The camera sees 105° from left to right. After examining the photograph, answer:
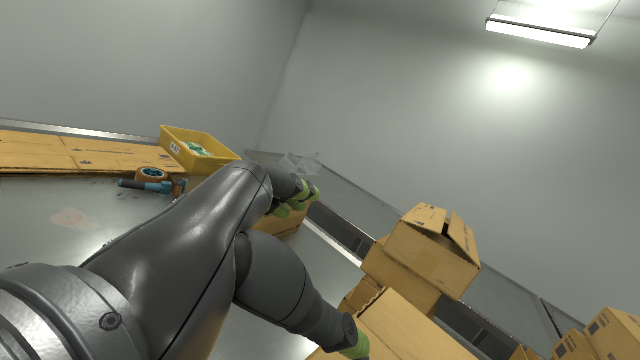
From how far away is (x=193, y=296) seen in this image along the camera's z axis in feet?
0.225

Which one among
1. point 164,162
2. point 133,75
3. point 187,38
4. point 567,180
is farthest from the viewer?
point 187,38

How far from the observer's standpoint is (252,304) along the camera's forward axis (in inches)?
3.74

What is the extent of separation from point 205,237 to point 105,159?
125.7cm

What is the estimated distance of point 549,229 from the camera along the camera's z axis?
1885 mm

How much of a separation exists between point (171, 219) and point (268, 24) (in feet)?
10.640

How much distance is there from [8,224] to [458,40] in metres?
2.880

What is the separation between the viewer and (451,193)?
2.233 metres

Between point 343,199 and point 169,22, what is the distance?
2.072 meters

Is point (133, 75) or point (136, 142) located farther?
point (133, 75)

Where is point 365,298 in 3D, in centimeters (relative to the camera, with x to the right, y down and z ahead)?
(12.8, 33.4, 70.4)

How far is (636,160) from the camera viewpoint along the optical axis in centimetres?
165.5

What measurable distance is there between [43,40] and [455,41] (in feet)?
10.120

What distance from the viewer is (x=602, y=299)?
1739 millimetres

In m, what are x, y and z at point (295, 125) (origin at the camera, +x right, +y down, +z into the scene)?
(-0.310, -0.691, 3.161)

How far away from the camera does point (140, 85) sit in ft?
7.072

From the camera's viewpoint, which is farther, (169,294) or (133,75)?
(133,75)

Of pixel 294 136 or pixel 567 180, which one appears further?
pixel 294 136

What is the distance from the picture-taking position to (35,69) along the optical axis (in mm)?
1670

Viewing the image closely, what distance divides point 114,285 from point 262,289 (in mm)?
45

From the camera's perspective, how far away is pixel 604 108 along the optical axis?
173.2cm

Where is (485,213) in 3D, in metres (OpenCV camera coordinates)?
(1.392, 0.282, 2.099)

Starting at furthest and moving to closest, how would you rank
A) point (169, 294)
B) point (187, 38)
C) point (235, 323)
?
point (187, 38) → point (235, 323) → point (169, 294)
